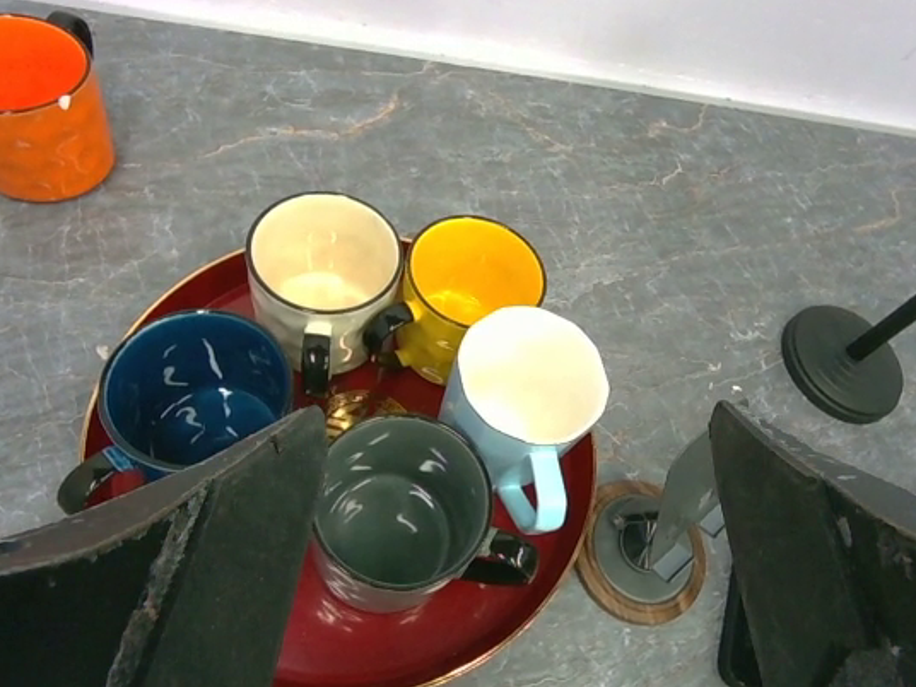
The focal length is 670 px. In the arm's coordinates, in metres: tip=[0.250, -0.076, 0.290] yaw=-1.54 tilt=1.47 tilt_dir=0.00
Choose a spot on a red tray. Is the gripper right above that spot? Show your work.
Red tray: pixel (342, 655)
Spot straight below the gripper: (388, 635)
Error right in the picture ≈ -0.022 m
Error up in the picture ≈ -0.011 m
Picture right, in the arm's axes = (cos(yaw), sin(yaw)) = (cos(-1.54), sin(-1.54)) = (0.031, -1.000)
Picture up, in the arm's axes = (-sin(yaw), cos(yaw)) = (1.000, 0.031)
Move = error right × picture right + error up × picture up = -0.022 × (0.031, -1.000) + (-0.011) × (1.000, 0.031) = (-0.012, 0.022) m
New position = tip + move = (0.250, -0.076) + (-0.012, 0.022) = (0.238, -0.054) m
Distance to move = √((-0.012)² + 0.022²) = 0.025 m
Lined up (within 0.02 m)? 0.025 ≥ 0.02, so no
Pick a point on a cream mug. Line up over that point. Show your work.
Cream mug: pixel (323, 250)
Spot straight below the gripper: (388, 635)
Error right in the picture ≈ -0.069 m
Error up in the picture ≈ 0.216 m
Picture right, in the arm's axes = (cos(yaw), sin(yaw)) = (cos(-1.54), sin(-1.54)) = (0.031, -1.000)
Picture up, in the arm's axes = (-sin(yaw), cos(yaw)) = (1.000, 0.031)
Move = error right × picture right + error up × picture up = -0.069 × (0.031, -1.000) + 0.216 × (1.000, 0.031) = (0.214, 0.076) m
New position = tip + move = (0.250, -0.076) + (0.214, 0.076) = (0.464, 0.000) m
Distance to move = √(0.214² + 0.076²) = 0.227 m
Lined up to begin with (within 0.02 m)? 0.227 ≥ 0.02, so no
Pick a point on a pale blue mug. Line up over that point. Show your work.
Pale blue mug: pixel (525, 393)
Spot straight below the gripper: (388, 635)
Error right in the picture ≈ 0.049 m
Error up in the picture ≈ 0.103 m
Picture right, in the arm's axes = (cos(yaw), sin(yaw)) = (cos(-1.54), sin(-1.54)) = (0.031, -1.000)
Picture up, in the arm's axes = (-sin(yaw), cos(yaw)) = (1.000, 0.031)
Move = error right × picture right + error up × picture up = 0.049 × (0.031, -1.000) + 0.103 × (1.000, 0.031) = (0.105, -0.046) m
New position = tip + move = (0.250, -0.076) + (0.105, -0.046) = (0.355, -0.122) m
Distance to move = √(0.105² + (-0.046)²) = 0.115 m
Lined up to begin with (within 0.02 m)? 0.115 ≥ 0.02, so no
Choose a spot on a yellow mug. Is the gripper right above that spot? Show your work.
Yellow mug: pixel (472, 267)
Spot straight below the gripper: (388, 635)
Error right in the picture ≈ 0.028 m
Error up in the picture ≈ 0.226 m
Picture right, in the arm's axes = (cos(yaw), sin(yaw)) = (cos(-1.54), sin(-1.54)) = (0.031, -1.000)
Picture up, in the arm's axes = (-sin(yaw), cos(yaw)) = (1.000, 0.031)
Move = error right × picture right + error up × picture up = 0.028 × (0.031, -1.000) + 0.226 × (1.000, 0.031) = (0.227, -0.021) m
New position = tip + move = (0.250, -0.076) + (0.227, -0.021) = (0.477, -0.097) m
Distance to move = √(0.227² + (-0.021)²) = 0.228 m
Lined up (within 0.02 m)? 0.228 ≥ 0.02, so no
